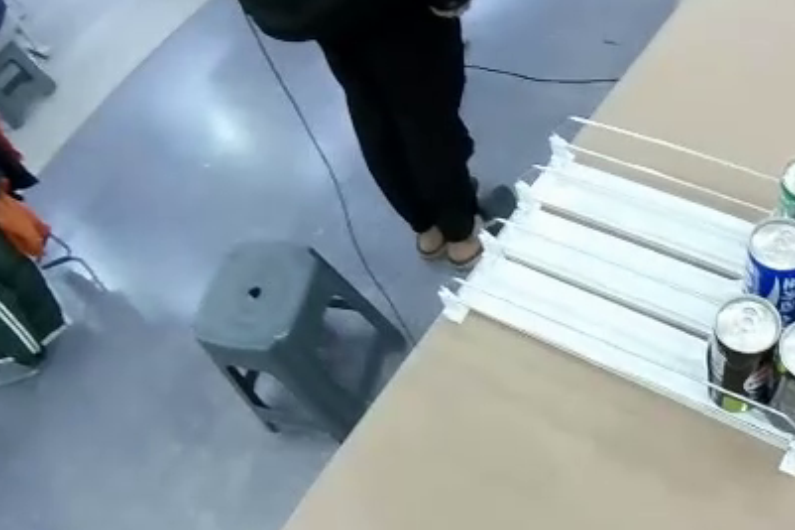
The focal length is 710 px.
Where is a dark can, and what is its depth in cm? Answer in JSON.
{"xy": [748, 324], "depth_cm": 52.1}
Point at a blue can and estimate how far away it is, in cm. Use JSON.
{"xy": [780, 249], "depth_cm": 52.8}
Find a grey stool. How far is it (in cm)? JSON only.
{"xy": [272, 290], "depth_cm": 142.3}
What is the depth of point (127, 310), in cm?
209.1
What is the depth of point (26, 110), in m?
3.017
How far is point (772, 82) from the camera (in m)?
0.799
